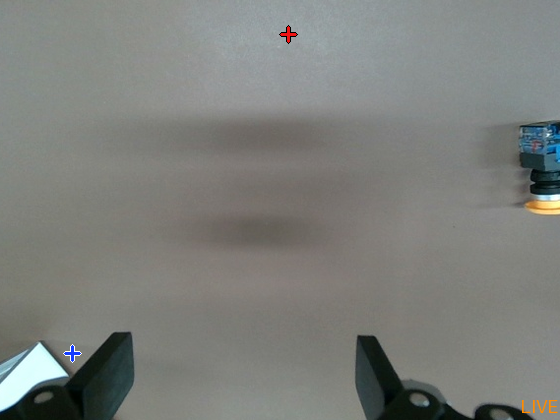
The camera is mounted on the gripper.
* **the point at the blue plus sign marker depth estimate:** 42.9 cm
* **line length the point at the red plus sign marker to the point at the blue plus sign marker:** 41.2 cm
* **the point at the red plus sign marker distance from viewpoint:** 32.3 cm
